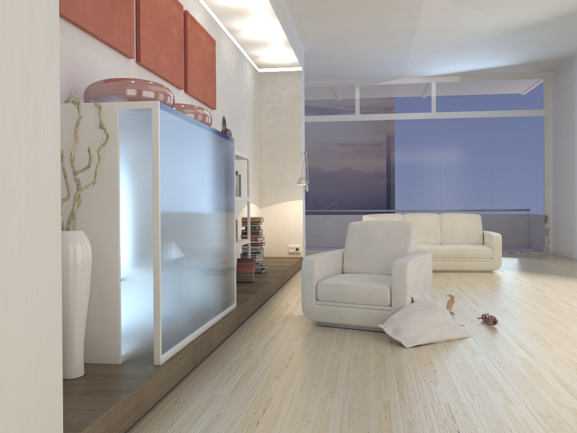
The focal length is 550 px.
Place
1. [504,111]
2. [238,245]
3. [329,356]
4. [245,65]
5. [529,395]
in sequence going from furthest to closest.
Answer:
[504,111]
[245,65]
[238,245]
[329,356]
[529,395]

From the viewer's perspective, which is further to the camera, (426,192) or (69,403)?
(426,192)

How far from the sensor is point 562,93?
10104 mm

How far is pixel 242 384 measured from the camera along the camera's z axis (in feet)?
10.2

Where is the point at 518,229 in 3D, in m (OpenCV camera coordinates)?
(4.59, 0.26, 10.89)

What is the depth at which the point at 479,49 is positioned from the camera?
356 inches

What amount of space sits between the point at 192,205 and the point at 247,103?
495cm

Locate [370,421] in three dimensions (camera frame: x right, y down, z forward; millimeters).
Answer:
(380, 949, 2551)

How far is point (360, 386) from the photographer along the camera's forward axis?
120 inches

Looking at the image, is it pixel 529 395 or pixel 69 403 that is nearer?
pixel 69 403

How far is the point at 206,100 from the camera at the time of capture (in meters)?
5.94

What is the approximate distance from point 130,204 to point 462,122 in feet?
30.7

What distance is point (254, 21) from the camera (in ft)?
21.8

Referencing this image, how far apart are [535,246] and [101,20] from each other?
9.68 metres

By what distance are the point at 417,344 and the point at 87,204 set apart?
7.85 ft

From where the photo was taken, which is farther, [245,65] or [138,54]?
[245,65]

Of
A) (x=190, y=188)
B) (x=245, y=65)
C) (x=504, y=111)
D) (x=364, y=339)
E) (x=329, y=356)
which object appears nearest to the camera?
(x=190, y=188)

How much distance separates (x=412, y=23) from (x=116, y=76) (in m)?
5.19

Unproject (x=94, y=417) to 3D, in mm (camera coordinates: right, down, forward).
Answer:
(-773, 801, 2213)

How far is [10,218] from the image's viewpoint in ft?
5.45

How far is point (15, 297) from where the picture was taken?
1689 mm

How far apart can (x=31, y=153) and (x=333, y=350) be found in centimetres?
258

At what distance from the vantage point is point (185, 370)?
10.6ft
